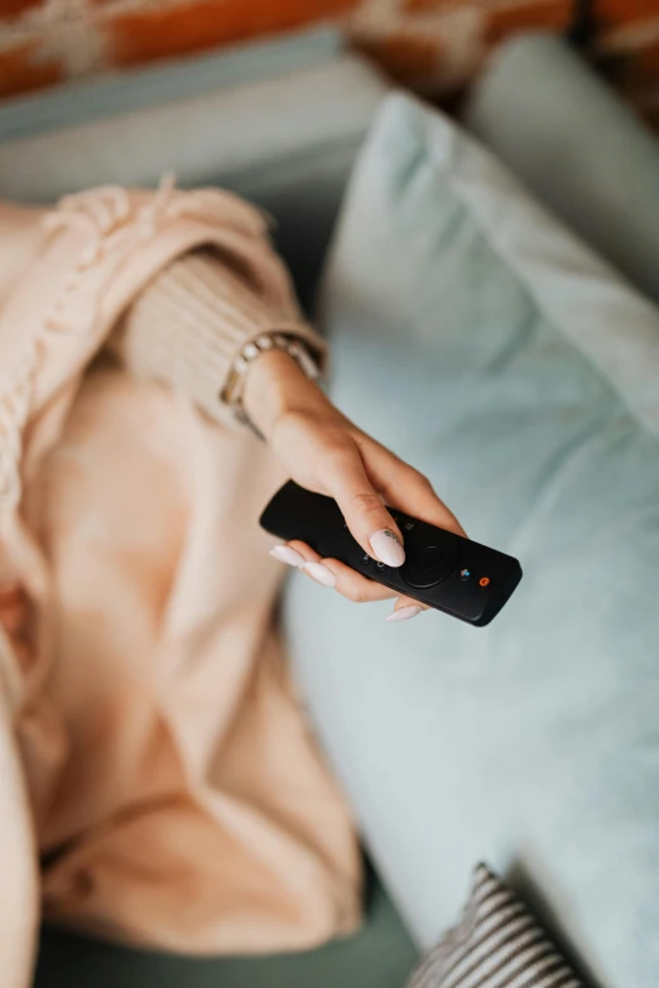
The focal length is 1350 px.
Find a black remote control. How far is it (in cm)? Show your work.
Pixel: (424, 564)
Opposite edges: (265, 509), (510, 594)
Span in pixels = √((510 - 265)² + (594 - 509)²) = 259 px
Actual span ≈ 13.5 cm
Depth = focal length × actual span / span in pixels = 1350 × 13.5 / 259 = 70.4 cm
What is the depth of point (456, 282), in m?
0.976
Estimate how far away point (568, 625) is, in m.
0.802
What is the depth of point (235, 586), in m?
1.012
